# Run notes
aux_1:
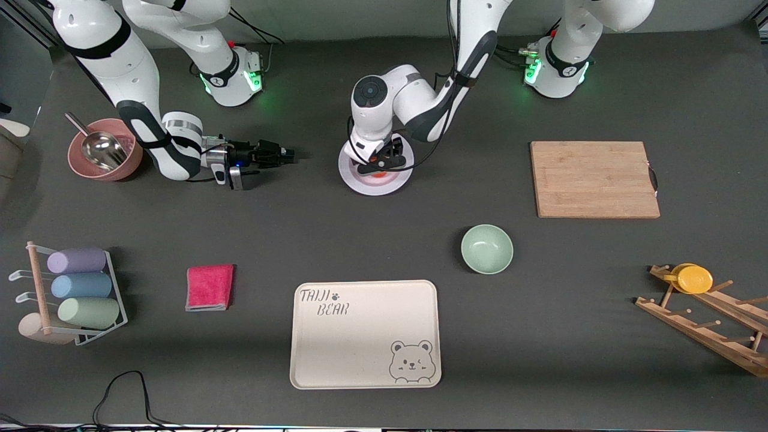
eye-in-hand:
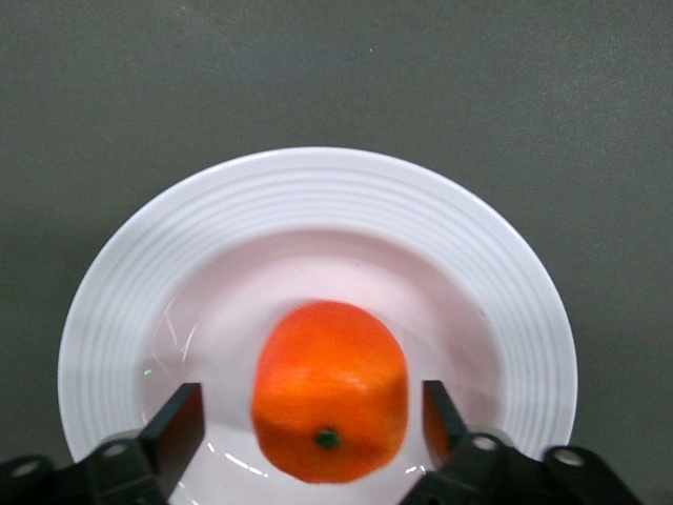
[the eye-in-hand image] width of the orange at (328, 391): 55 mm
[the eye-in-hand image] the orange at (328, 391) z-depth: 135 mm
